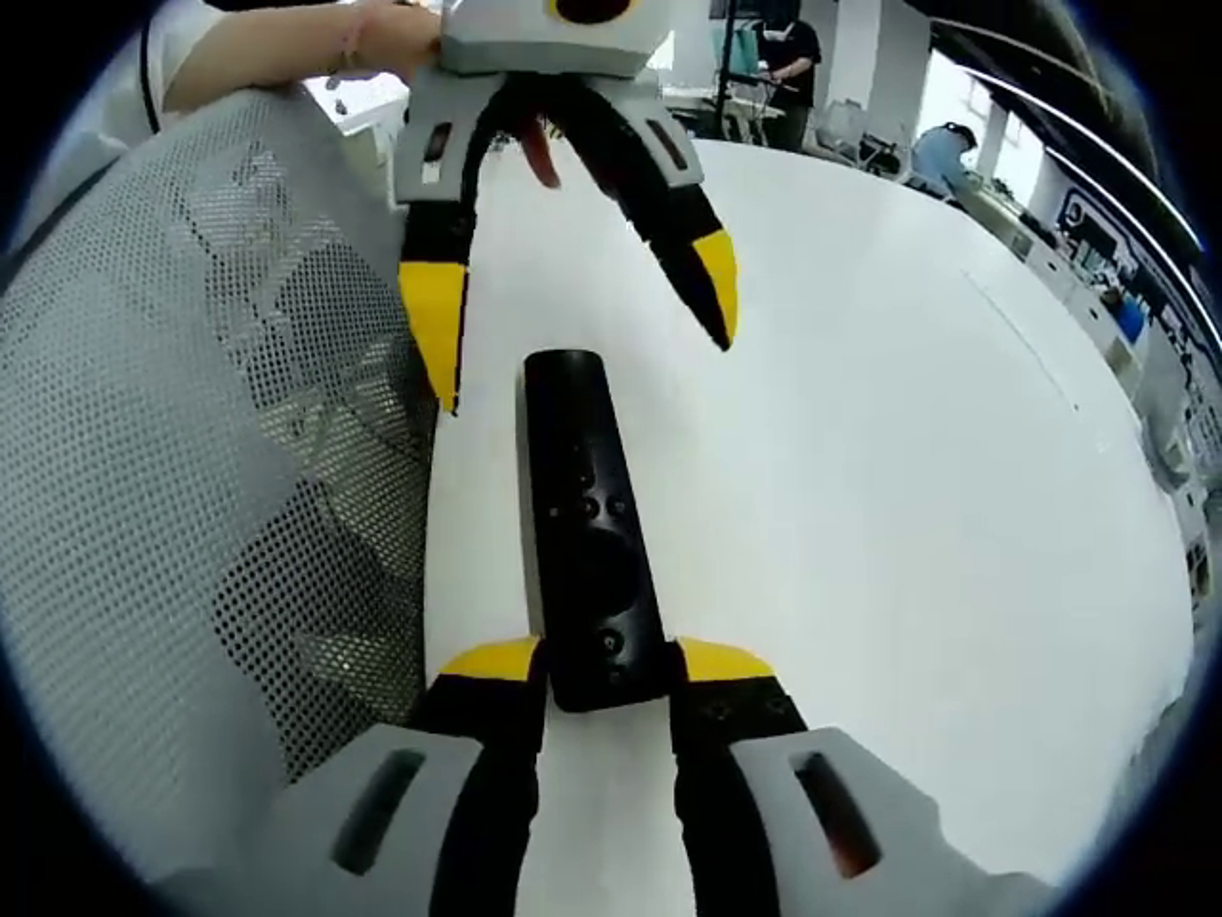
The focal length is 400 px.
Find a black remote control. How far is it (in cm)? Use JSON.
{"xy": [608, 654], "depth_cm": 11.6}
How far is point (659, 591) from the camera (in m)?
0.143
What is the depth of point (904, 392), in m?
0.200
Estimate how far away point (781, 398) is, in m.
0.195
